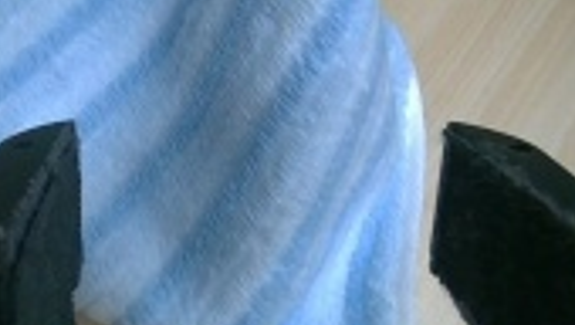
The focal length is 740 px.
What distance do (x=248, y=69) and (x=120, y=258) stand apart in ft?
0.162

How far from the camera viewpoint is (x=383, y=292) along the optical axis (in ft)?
0.584

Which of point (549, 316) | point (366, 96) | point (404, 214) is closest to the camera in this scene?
point (549, 316)

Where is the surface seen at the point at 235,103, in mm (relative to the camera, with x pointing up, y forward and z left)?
(12, 152, 11)

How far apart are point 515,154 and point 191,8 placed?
3.45 inches

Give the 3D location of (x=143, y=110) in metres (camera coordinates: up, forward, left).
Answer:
(0.012, 0.165, 0.033)

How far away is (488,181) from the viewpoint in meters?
0.094

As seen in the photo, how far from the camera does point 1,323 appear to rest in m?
0.070

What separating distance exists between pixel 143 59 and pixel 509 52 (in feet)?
0.472

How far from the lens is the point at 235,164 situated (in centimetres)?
15.4

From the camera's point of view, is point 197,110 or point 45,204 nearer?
point 45,204

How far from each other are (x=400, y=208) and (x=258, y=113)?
55 mm

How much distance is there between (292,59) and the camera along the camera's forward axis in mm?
145

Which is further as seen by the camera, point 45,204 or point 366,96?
point 366,96

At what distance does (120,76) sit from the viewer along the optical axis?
16.6 centimetres

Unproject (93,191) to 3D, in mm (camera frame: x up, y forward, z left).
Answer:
(-6, 159, 43)

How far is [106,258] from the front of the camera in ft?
0.511

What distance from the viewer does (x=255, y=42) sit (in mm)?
147

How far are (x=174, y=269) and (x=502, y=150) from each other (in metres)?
0.084

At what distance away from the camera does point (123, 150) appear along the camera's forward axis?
16.3 centimetres

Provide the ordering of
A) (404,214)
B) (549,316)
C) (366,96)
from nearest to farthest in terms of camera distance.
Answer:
(549,316) → (366,96) → (404,214)
